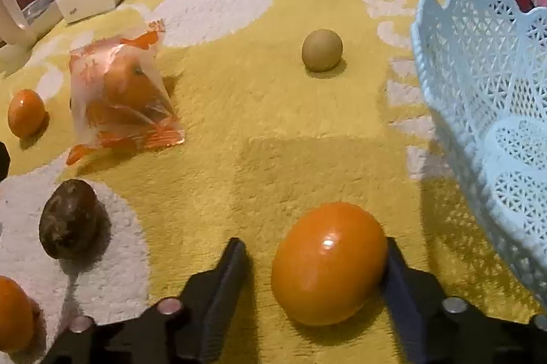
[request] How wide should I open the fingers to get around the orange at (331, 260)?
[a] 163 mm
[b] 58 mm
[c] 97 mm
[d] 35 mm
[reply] [d] 35 mm
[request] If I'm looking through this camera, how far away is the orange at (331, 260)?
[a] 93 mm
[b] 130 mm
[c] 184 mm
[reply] [a] 93 mm
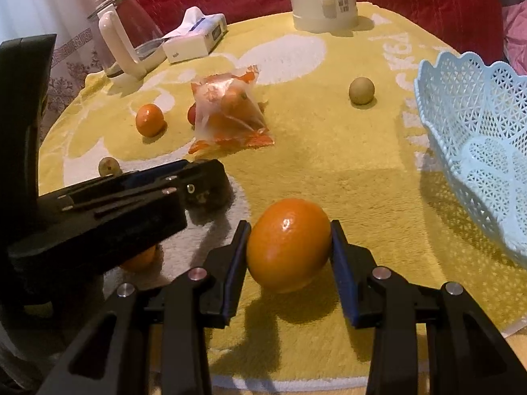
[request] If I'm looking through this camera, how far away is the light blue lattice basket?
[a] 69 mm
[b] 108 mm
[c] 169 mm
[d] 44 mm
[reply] [c] 169 mm
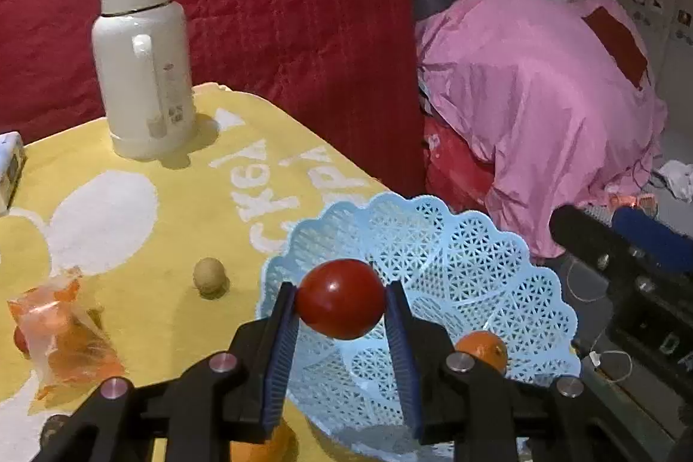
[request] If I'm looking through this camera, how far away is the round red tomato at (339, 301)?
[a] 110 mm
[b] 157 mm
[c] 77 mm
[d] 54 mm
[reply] [a] 110 mm
